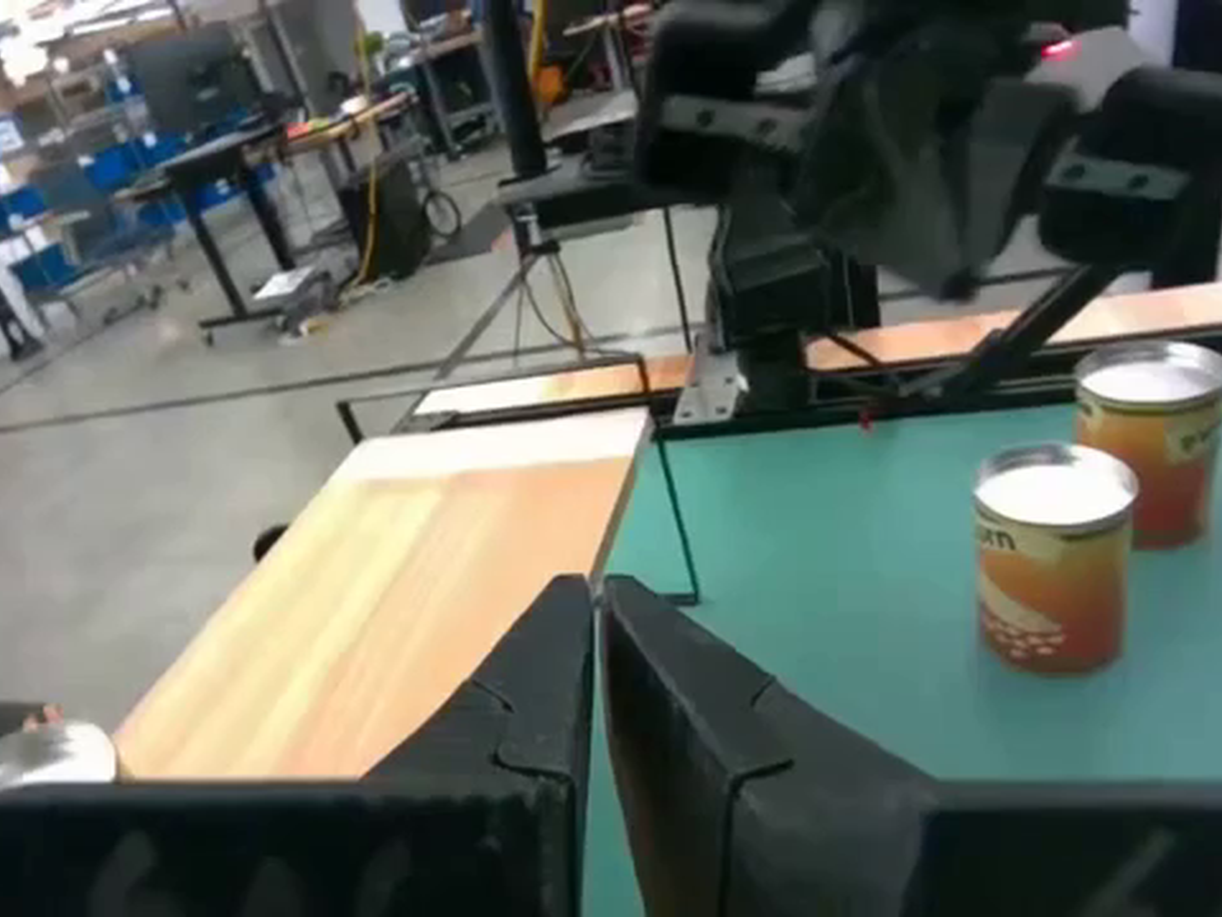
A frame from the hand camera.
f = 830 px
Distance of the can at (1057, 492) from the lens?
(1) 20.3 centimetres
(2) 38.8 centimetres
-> (2) 38.8 centimetres
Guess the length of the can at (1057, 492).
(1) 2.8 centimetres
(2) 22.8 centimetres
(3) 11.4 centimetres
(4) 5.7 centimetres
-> (3) 11.4 centimetres
